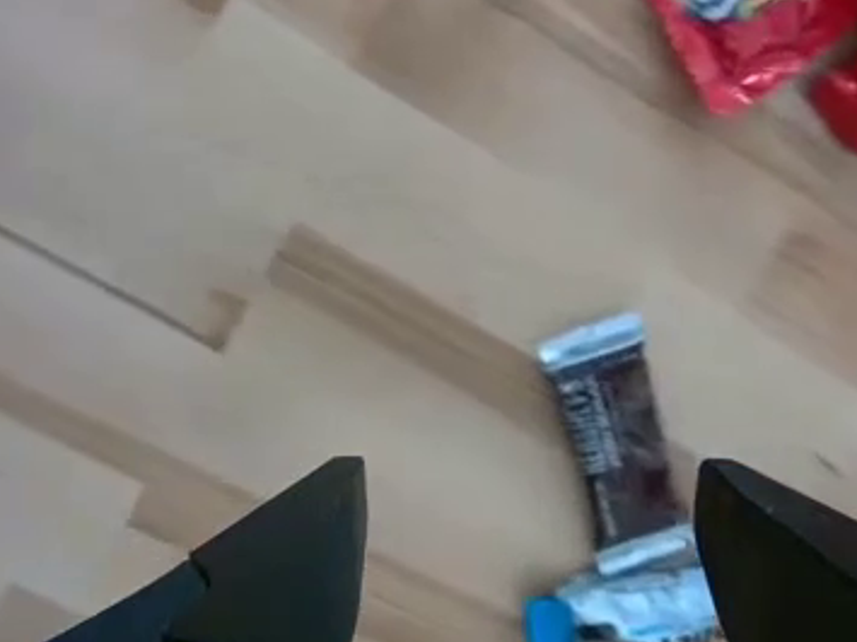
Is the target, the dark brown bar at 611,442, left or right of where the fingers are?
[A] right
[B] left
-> [A] right
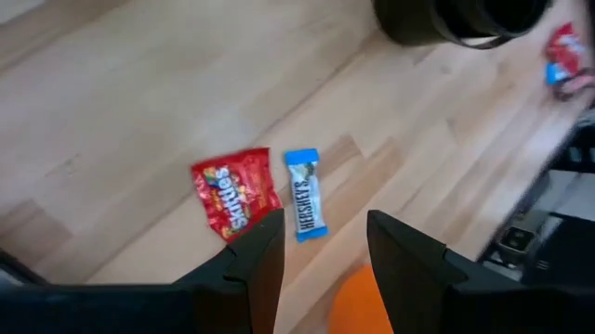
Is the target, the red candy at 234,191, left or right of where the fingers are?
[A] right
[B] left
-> [B] left
